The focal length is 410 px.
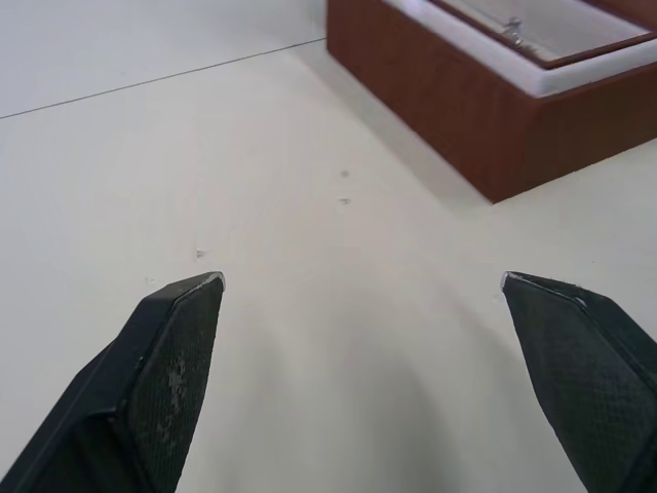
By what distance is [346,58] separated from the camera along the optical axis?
0.254m

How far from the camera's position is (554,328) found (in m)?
0.078

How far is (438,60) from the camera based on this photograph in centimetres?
18.2

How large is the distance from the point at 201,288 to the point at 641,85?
20.0cm

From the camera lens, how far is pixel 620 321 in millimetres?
67

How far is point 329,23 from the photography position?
10.17 inches

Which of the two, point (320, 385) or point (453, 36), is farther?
point (453, 36)

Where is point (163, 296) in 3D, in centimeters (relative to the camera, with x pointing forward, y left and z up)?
(7.6, 3.1, -0.9)

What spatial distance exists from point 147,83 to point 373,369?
0.220 meters

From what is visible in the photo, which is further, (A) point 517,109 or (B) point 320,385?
(A) point 517,109

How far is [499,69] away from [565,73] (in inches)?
0.90

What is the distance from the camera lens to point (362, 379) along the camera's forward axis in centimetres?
12.7

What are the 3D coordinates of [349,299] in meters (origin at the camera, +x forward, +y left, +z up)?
(0.146, -0.007, -0.019)

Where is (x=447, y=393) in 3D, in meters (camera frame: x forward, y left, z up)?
(0.123, -0.036, -0.045)

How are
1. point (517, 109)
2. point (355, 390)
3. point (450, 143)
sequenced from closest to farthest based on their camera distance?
1. point (355, 390)
2. point (517, 109)
3. point (450, 143)

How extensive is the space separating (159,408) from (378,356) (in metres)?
0.081

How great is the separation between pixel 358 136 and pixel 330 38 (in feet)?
0.306

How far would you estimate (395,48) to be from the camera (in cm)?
20.6

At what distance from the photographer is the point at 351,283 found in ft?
0.495

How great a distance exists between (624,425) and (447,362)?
6.9 cm

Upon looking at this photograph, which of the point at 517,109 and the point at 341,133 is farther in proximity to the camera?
the point at 341,133

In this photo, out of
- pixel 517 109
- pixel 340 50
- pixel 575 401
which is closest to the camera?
pixel 575 401

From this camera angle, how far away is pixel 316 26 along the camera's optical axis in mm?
303
